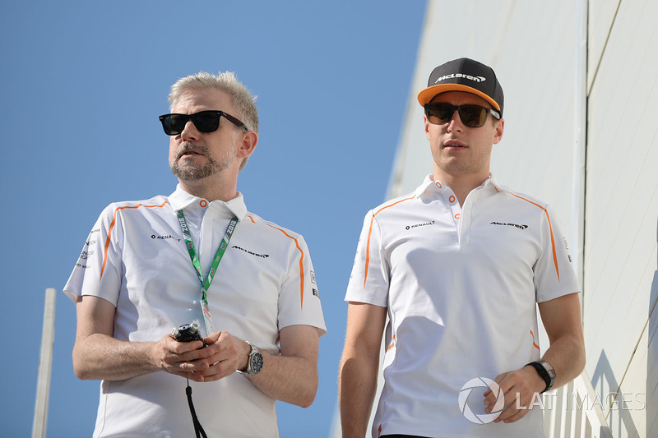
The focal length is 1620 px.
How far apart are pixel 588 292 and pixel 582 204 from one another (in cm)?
56

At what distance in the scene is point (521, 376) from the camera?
4.46 meters

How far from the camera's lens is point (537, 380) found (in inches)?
178

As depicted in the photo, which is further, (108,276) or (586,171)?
(586,171)

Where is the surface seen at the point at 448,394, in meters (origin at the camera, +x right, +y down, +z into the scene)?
(0.34, 0.49, 4.53)

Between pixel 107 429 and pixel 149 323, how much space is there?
36 centimetres

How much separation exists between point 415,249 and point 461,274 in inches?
8.4

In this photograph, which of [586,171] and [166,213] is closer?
[166,213]

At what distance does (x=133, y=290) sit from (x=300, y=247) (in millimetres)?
853

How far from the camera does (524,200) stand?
17.2ft

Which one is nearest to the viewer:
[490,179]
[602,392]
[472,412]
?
[472,412]

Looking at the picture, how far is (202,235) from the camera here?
5.25m

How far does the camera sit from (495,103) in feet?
17.3

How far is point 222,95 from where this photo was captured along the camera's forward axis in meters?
5.80

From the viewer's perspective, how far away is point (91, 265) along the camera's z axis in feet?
16.5

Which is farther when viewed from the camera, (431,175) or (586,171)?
(586,171)

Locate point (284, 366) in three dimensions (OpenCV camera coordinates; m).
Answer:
(-0.13, 0.45, 4.87)

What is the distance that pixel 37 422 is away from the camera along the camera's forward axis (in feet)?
20.6

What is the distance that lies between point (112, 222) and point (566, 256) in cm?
146

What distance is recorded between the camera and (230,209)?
549 cm

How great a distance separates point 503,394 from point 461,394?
0.15m

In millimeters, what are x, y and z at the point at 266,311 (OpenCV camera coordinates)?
(-200, 295, 5141)

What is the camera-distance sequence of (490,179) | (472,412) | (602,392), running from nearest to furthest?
(472,412), (490,179), (602,392)
